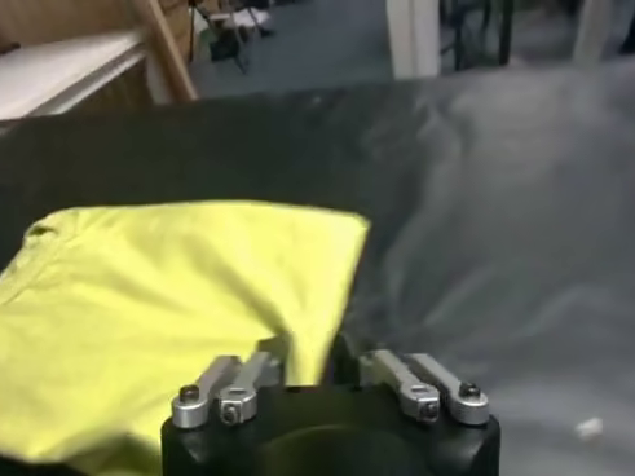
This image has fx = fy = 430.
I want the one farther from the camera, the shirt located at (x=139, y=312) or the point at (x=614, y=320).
The shirt located at (x=139, y=312).

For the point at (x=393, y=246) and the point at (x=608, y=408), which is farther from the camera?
The point at (x=393, y=246).

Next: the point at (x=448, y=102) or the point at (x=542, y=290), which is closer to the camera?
The point at (x=542, y=290).

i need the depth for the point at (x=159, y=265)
Approx. 28.6 cm.

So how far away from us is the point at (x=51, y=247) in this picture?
Approx. 33.9 cm.

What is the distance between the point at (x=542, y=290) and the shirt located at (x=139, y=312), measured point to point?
Approx. 24.5 cm.

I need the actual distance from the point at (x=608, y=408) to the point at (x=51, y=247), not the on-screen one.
Approx. 38.6 cm.

